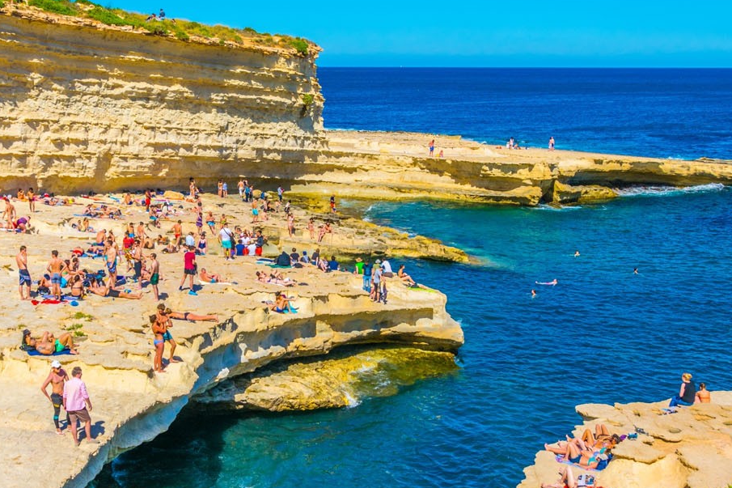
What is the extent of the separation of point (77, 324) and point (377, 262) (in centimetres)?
1266

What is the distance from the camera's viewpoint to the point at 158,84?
1480 inches

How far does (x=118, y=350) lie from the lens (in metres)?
17.2

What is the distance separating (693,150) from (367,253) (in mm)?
52209

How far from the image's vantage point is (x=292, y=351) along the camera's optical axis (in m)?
21.9

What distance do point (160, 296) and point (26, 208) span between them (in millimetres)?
13768

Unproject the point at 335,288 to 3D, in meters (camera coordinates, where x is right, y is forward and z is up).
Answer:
(-0.90, 23.92, -1.25)

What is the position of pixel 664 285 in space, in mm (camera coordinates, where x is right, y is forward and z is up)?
(11459, 33414, -1544)

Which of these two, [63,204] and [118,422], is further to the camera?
[63,204]

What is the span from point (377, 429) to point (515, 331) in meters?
8.39

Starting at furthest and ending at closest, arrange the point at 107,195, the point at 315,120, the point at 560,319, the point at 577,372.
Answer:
1. the point at 315,120
2. the point at 107,195
3. the point at 560,319
4. the point at 577,372

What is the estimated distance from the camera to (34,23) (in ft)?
106

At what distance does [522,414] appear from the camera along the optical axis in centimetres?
2181

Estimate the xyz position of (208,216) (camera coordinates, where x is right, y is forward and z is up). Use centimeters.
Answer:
(-663, 3468, 116)

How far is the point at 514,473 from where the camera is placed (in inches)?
748

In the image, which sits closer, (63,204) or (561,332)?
(561,332)

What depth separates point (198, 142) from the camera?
39952mm

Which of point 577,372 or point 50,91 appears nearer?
point 577,372

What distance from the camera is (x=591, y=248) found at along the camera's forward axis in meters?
38.9

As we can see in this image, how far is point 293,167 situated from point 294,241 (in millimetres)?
14084

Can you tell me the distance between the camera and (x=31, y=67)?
108ft

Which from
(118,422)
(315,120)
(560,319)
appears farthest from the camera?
(315,120)

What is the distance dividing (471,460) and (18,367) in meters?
10.1
